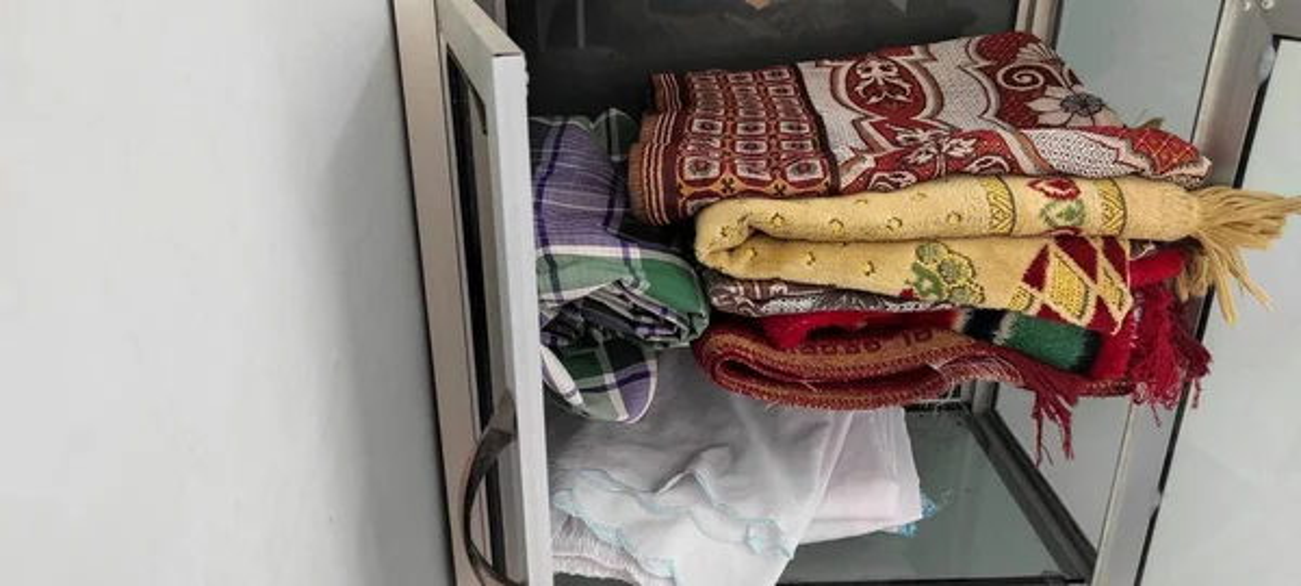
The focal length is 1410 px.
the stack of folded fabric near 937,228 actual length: 38.2 cm.
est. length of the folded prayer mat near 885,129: 36.4 cm.
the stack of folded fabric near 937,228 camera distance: 81.7 cm.
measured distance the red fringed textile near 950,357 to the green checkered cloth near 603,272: 22.7 cm.
